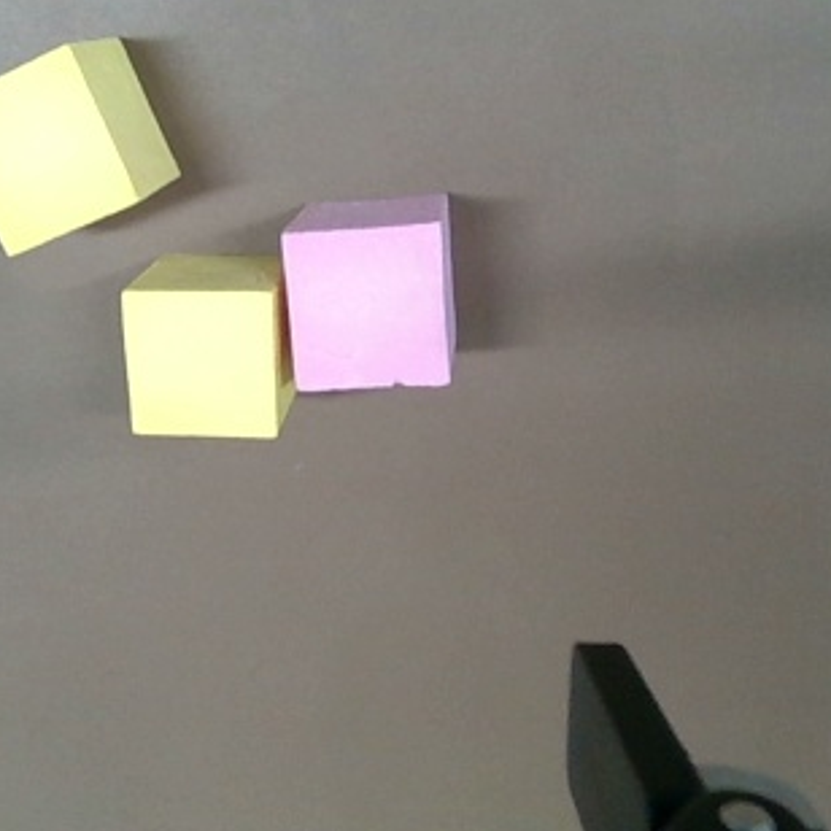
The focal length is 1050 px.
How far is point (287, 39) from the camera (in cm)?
43.0
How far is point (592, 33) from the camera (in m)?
0.414
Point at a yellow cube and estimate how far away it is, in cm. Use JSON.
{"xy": [206, 344], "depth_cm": 40.4}
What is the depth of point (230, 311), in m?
0.399
